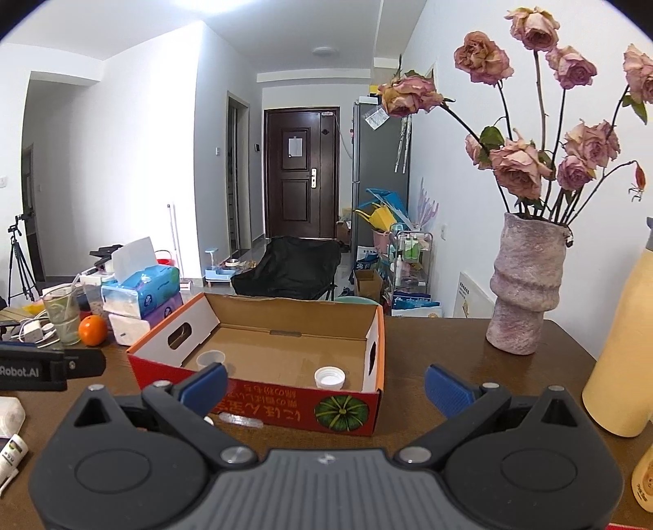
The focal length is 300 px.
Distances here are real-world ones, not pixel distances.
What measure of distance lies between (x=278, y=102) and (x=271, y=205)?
169.3 centimetres

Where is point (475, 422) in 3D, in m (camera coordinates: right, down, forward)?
(0.038, 0.033, 0.066)

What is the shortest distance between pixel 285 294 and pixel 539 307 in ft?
4.521

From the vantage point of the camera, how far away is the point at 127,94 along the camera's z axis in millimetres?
2068

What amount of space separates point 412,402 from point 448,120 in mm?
1752

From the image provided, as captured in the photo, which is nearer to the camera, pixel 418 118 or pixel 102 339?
pixel 102 339

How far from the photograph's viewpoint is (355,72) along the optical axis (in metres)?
3.516

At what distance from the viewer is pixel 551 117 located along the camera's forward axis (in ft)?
1.901

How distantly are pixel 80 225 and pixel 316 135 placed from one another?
11.599 ft

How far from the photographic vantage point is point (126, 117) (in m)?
2.162

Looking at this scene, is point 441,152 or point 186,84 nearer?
point 441,152

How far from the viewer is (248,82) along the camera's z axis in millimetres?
3382

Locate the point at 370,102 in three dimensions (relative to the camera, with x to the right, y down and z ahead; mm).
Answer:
(407, -1856, 2496)

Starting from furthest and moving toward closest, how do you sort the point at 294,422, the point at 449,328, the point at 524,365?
the point at 449,328
the point at 524,365
the point at 294,422

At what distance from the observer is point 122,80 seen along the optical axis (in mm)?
2001

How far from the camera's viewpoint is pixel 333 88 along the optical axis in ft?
12.486

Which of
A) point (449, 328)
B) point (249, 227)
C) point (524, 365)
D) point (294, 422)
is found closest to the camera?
point (294, 422)

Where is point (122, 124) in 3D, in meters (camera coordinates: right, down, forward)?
(-2.079, -1.722, 2.186)

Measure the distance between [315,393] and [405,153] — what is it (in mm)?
2885

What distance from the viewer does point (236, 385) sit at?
312 mm

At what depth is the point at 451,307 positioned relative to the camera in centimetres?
155.5

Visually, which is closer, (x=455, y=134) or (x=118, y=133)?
(x=455, y=134)

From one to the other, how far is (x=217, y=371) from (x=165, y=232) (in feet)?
9.804
